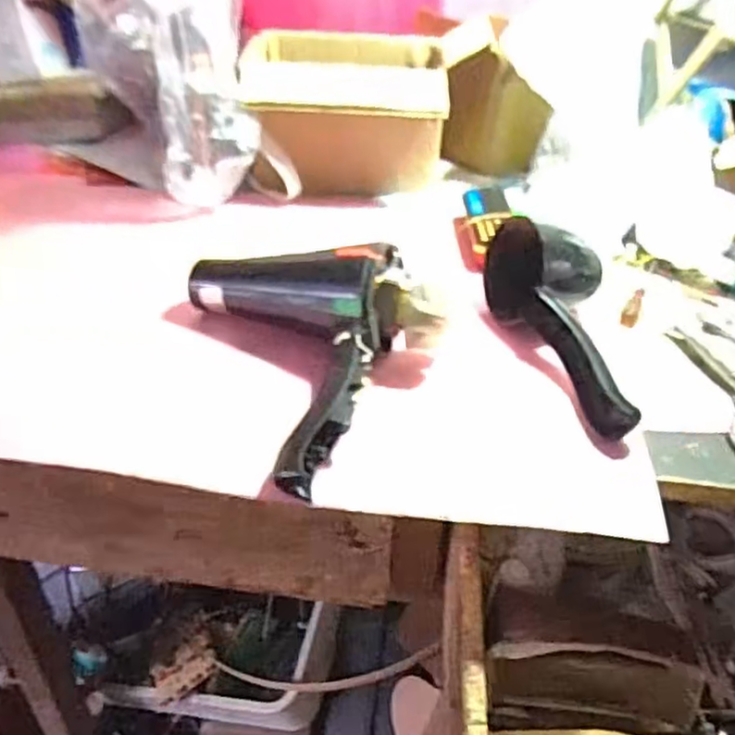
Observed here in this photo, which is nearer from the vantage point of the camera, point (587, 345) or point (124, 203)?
point (587, 345)

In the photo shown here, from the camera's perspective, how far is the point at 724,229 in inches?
23.64

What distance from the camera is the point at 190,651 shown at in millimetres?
871

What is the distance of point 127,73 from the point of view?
700mm

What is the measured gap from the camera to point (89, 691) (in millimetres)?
902

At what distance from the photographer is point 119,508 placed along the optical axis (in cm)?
53.9

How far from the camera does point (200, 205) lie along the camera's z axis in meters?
0.693

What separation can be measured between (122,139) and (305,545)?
0.630m

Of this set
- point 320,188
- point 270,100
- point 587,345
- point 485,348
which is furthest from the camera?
point 320,188

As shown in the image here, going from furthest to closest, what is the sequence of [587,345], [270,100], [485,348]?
[270,100], [485,348], [587,345]

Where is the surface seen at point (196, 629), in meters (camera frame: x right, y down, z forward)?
(-0.229, 0.350, 0.893)

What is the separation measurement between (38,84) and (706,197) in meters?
0.770

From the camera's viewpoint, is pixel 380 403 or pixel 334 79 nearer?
pixel 380 403

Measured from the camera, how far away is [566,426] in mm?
468

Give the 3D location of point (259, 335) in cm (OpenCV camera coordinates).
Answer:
(-8.6, -2.5, 53.0)

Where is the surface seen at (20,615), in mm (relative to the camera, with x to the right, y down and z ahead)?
(-383, 274, 737)

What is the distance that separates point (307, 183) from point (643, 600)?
1.761ft

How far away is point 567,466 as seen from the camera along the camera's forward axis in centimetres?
44.6

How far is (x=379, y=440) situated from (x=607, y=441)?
0.508 feet

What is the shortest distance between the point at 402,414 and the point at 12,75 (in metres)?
0.689

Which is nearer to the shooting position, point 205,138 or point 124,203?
point 205,138

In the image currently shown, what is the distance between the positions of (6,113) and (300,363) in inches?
24.13

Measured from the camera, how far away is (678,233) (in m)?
0.628
